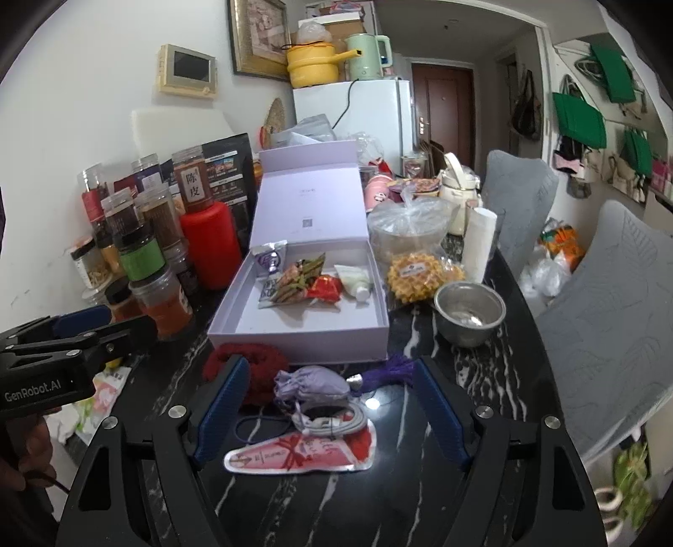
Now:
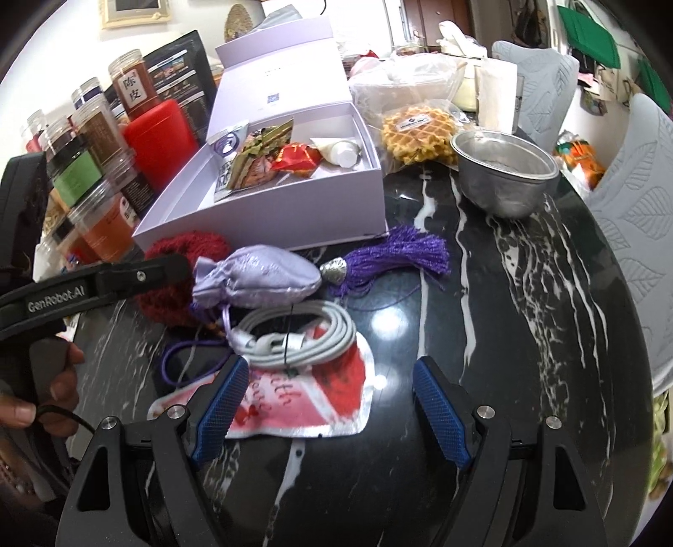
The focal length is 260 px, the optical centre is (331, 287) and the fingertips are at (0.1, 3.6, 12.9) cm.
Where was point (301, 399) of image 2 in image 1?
[337, 451]
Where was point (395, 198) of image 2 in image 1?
[393, 329]
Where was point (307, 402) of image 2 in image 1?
[341, 453]
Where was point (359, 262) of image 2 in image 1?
[370, 378]
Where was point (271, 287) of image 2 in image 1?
[326, 393]
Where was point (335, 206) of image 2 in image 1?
[358, 344]
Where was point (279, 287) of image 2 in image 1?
[330, 394]
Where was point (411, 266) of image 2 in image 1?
[399, 381]
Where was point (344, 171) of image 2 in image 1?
[360, 309]
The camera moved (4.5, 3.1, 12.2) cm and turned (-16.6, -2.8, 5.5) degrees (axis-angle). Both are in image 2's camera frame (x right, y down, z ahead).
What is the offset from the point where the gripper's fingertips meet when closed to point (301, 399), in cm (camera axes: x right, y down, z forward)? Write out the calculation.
Match in image 1: (337, 451)
Lens distortion: too large to triangulate
Depth ≈ 12.4 cm
Right of the camera ≈ -1.5 cm
Down from the camera ≈ 5.7 cm
Offset = (right, down, depth) - fingertips = (-1.5, 5.7, 12.4) - (0.1, 3.6, 12.9) = (-1.6, 2.1, -0.5) cm
Between the fingers? no
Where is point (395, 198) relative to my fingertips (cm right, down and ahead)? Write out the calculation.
Match in image 1: (393, 329)
Lens distortion: too large to triangulate
Depth ≈ 22.1 cm
Right of the camera ≈ 5.8 cm
Down from the camera ≈ -8.1 cm
Offset = (right, down, depth) - fingertips = (5.8, -8.1, 22.1) - (0.1, 3.6, 12.9) = (5.7, -11.7, 9.2) cm
Between the fingers? no
